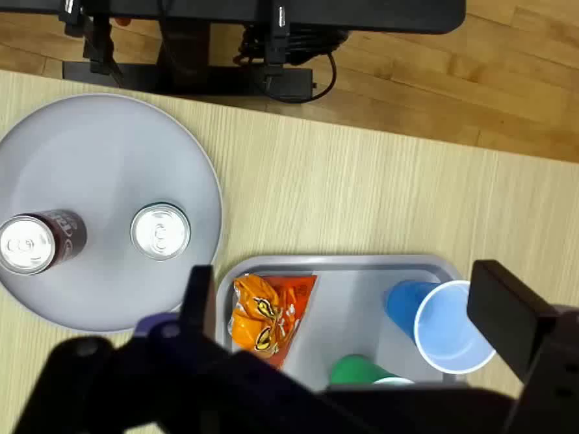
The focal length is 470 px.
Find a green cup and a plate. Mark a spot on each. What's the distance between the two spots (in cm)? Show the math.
Green cup: at (357, 371), depth ≈ 52.8 cm
Plate: at (97, 158), depth ≈ 52.9 cm
Offset across the image ≈ 37.4 cm
Depth offset = 52.9 - 52.8 = 0.1 cm
Total distance = √(offset across the image² + depth offset²) = √(37.4² + 0.1²) = 37.4 cm
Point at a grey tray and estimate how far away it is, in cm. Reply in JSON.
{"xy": [345, 327], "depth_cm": 57.6}
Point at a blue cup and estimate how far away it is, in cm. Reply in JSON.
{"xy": [446, 322], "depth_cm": 54.5}
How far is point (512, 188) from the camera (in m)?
0.594
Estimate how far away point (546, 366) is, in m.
0.090
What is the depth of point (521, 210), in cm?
59.7
